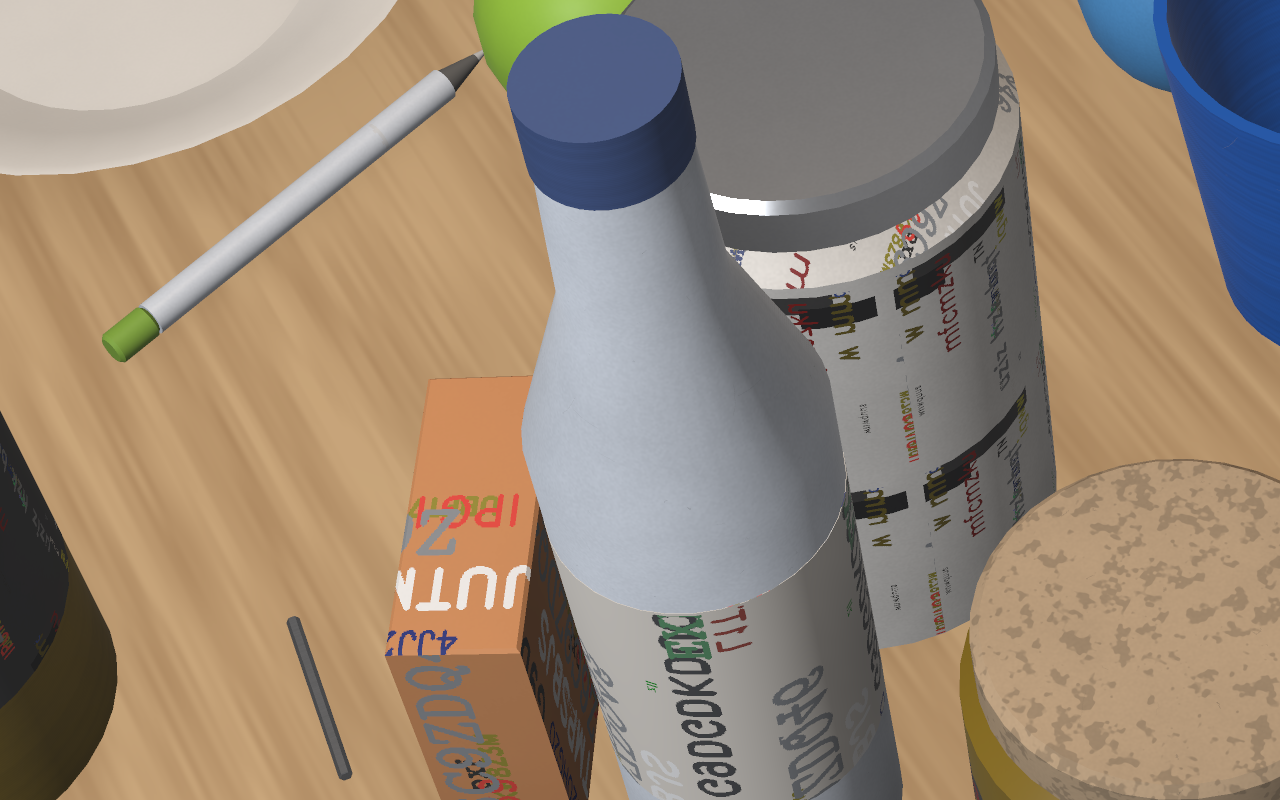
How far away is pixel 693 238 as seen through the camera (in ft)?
1.889

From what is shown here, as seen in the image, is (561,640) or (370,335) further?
(370,335)

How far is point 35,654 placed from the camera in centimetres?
73.7

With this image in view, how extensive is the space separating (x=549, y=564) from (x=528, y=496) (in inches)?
0.67

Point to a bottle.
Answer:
(687, 454)

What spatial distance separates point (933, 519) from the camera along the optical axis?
71.5cm

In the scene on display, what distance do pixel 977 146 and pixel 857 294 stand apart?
1.48 inches

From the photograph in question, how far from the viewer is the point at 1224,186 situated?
74.6 centimetres

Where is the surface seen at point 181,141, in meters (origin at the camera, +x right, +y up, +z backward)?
(-0.120, 0.067, -0.862)

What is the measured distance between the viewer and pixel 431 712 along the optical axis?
69.7 cm

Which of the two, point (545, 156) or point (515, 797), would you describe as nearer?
point (545, 156)

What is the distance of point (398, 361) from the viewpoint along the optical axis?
2.729ft

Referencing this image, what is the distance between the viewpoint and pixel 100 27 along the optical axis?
0.920 m

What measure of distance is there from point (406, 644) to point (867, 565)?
10.7cm

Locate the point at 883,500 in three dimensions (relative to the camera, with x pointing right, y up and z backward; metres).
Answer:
(0.052, -0.021, -0.705)

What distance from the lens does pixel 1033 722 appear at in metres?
0.625

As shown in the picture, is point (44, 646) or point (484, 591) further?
point (44, 646)

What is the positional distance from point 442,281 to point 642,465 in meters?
0.253
